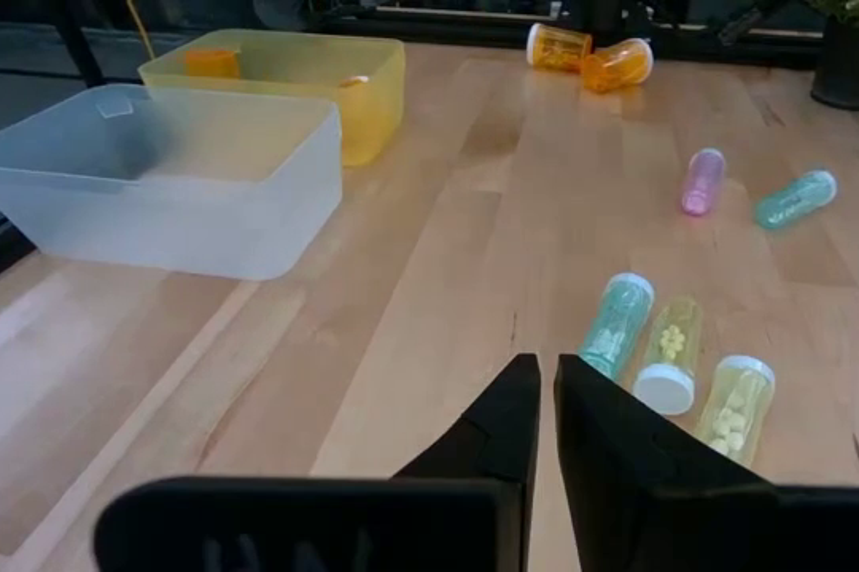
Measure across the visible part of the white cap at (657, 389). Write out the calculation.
Physical span ≈ 2.7 cm
Opposite edges: (633, 389), (694, 389)
Span in pixels = 694 - 633 = 61 px
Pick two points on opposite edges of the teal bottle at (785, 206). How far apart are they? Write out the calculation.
Physical span ≈ 6.4 cm
Opposite edges: (757, 222), (835, 178)
Span in pixels = √((835 - 757)² + (222 - 178)²) = 90 px
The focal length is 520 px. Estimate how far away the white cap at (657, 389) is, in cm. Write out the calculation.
Distance from the camera = focal length × physical span / span in pixels = 520 × 2.7 / 61 = 23.0 cm
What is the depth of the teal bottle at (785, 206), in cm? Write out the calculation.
Distance from the camera = focal length × physical span / span in pixels = 520 × 6.4 / 90 = 37.0 cm
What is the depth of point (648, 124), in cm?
52.2
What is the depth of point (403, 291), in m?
0.317
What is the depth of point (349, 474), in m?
0.224
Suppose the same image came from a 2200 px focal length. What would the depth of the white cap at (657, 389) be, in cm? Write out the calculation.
Distance from the camera = focal length × physical span / span in pixels = 2200 × 2.7 / 61 = 97.4 cm
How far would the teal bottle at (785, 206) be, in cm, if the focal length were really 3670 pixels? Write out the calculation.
Distance from the camera = focal length × physical span / span in pixels = 3670 × 6.4 / 90 = 261.0 cm
